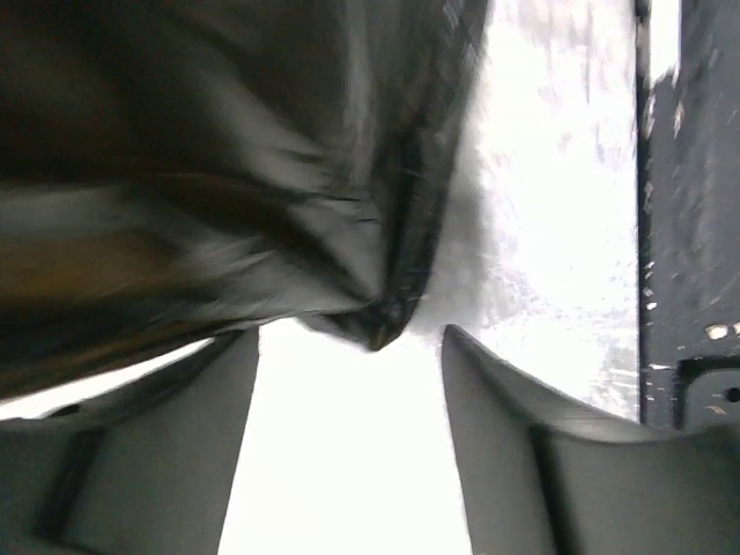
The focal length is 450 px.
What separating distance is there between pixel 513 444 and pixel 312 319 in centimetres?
13.7

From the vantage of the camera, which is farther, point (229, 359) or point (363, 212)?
point (363, 212)

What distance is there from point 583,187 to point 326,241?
0.100m

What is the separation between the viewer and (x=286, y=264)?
7.22 inches

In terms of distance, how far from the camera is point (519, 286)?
0.180 m

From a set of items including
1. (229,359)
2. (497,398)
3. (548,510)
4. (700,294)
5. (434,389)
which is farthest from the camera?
(434,389)

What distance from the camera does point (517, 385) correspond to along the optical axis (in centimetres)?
9.4

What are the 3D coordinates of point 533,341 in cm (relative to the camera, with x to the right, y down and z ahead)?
(6.7, 2.5, 18.4)

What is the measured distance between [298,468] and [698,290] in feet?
0.621

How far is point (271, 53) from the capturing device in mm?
175

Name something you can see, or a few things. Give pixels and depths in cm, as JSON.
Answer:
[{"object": "worktop", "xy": [545, 175], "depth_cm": 16.8}, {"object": "trash bag", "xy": [209, 175], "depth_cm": 18.4}]

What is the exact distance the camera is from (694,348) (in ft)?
0.556

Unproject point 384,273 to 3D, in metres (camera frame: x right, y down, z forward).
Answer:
(0.007, -0.003, 0.186)

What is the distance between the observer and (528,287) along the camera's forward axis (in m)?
0.179

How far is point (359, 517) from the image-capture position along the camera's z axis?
223 mm

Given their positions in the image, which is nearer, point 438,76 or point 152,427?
point 152,427

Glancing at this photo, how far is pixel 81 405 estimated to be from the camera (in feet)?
0.269

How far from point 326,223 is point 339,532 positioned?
15.6cm
